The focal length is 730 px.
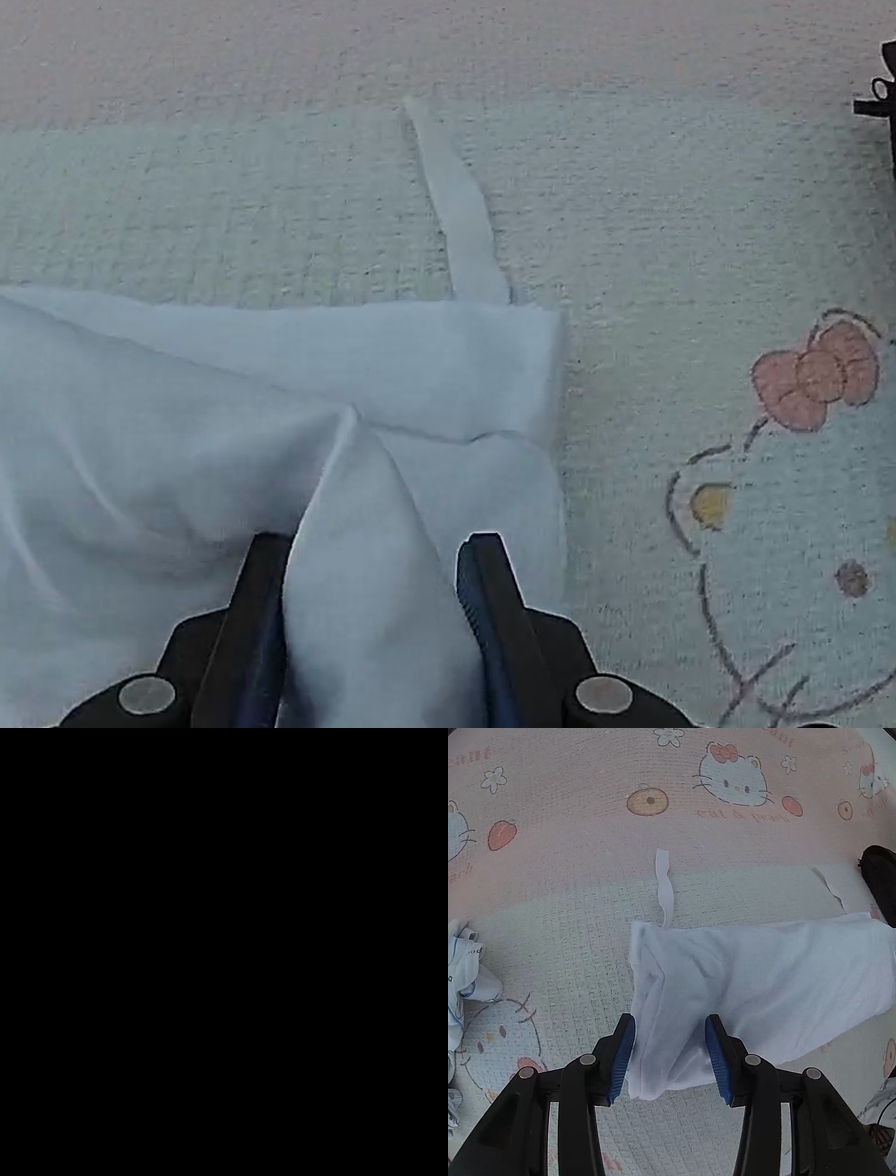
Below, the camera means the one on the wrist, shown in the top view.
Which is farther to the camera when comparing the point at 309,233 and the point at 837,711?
the point at 309,233

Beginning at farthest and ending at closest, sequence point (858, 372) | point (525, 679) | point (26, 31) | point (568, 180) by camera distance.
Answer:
point (26, 31), point (568, 180), point (858, 372), point (525, 679)

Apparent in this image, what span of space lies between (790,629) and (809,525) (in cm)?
3.1

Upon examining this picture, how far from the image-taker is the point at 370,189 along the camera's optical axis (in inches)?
9.66

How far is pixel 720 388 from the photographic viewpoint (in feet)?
0.686

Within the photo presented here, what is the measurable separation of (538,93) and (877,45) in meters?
0.191

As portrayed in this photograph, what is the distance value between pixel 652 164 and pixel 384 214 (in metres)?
0.100

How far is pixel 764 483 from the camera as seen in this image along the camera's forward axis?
0.638 feet

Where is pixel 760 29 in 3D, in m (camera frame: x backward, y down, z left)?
(-0.296, -0.156, -0.150)

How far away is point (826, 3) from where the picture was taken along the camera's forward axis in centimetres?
30.9

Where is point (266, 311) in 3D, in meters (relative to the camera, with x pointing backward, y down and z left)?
(-0.217, -0.016, 0.055)

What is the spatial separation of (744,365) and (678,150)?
9.2 cm

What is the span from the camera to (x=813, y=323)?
0.220 m

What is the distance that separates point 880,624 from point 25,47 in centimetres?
43.2

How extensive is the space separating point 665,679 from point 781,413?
0.284 ft

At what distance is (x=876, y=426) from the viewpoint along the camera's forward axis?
20.1 cm

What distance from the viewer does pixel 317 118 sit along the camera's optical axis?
26.2 cm

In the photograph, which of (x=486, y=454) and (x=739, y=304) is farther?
(x=739, y=304)

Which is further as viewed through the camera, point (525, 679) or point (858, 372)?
point (858, 372)

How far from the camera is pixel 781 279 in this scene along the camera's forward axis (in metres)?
0.228

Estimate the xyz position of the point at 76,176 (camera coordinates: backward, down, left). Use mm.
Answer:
(-253, -74, 144)

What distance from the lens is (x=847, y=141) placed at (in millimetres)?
261

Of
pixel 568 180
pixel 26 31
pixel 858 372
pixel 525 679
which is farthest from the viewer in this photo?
pixel 26 31
